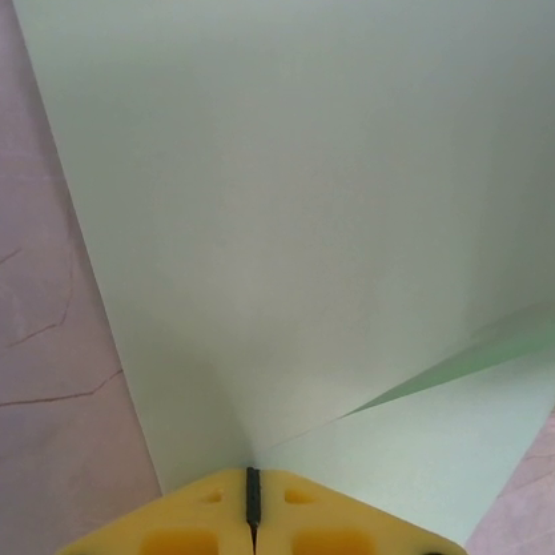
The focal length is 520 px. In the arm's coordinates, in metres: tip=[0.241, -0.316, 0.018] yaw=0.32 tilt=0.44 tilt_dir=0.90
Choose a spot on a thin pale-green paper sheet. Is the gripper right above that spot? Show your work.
Thin pale-green paper sheet: pixel (328, 173)
Spot straight below the gripper: (250, 492)
Error right in the picture ≈ 0.013 m
Error up in the picture ≈ 0.057 m
Picture right, in the arm's axes = (cos(yaw), sin(yaw)) = (cos(0.32), sin(0.32)) = (0.949, 0.315)
Picture up, in the arm's axes = (-sin(yaw), cos(yaw)) = (-0.315, 0.949)
Move = error right × picture right + error up × picture up = 0.013 × (0.949, 0.315) + 0.057 × (-0.315, 0.949) = (-0.006, 0.058) m
Target = tip + move = (0.241, -0.316) + (-0.006, 0.058) = (0.235, -0.258) m
Length of the move = √((-0.006)² + 0.058²) = 0.058 m
Lined up (within 0.02 m)? 0.058 ≥ 0.02, so no
